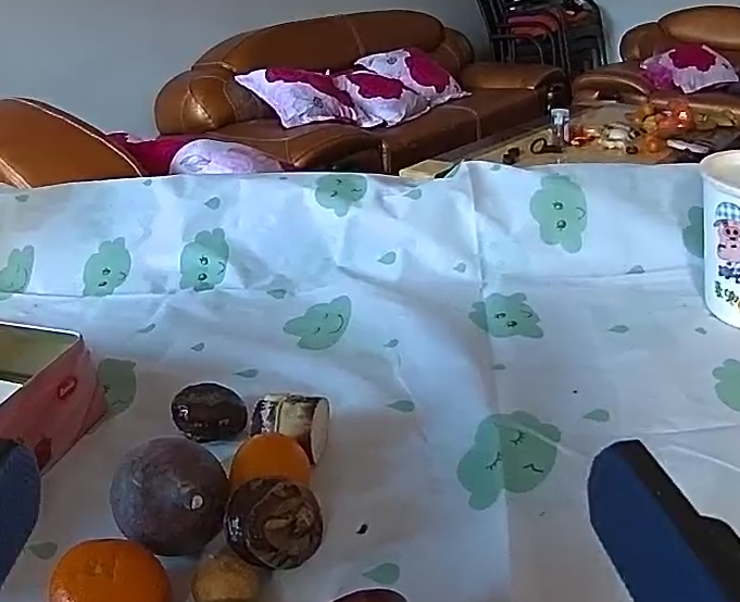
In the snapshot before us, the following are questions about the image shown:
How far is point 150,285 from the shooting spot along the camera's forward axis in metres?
0.524

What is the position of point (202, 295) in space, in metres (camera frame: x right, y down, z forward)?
(-0.127, -0.004, 0.497)

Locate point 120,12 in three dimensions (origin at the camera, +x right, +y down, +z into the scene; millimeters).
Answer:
(-1082, -1258, 2575)

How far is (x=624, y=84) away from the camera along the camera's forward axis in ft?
10.795

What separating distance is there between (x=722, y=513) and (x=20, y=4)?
280.8 centimetres

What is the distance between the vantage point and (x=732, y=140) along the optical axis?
2.103 meters

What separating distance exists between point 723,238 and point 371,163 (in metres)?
2.260

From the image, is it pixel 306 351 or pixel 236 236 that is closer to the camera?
pixel 306 351

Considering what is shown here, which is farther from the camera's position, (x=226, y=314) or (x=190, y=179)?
(x=190, y=179)

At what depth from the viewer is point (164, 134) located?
2.796 meters

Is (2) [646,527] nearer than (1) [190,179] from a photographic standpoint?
Yes

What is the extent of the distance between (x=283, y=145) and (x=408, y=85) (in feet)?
3.362

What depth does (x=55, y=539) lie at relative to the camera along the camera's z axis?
0.886 ft

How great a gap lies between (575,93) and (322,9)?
4.880 ft

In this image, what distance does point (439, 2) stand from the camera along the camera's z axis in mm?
4151

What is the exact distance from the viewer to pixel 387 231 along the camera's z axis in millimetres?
512

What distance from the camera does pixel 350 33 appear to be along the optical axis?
3.303 metres
